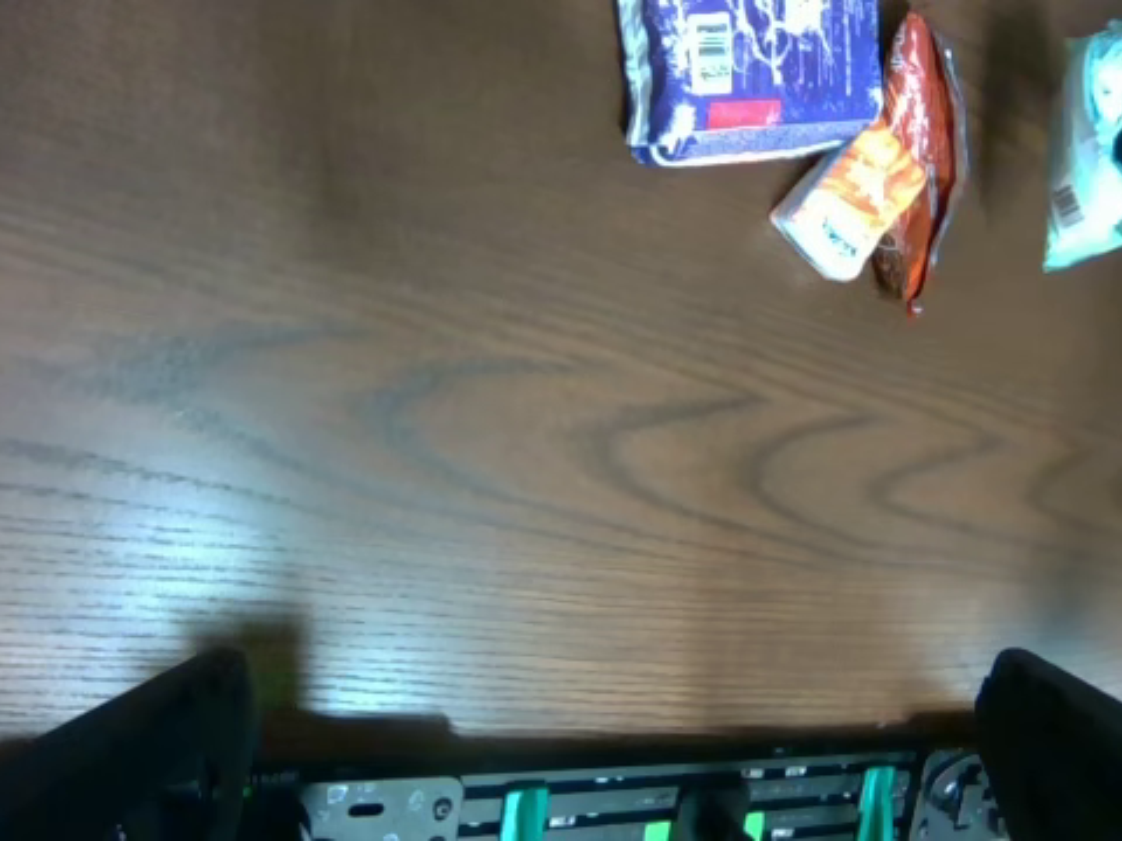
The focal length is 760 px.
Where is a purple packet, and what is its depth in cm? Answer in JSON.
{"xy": [756, 71], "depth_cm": 34.7}
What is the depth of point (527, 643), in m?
0.397
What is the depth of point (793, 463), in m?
0.452
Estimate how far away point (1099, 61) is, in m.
0.373
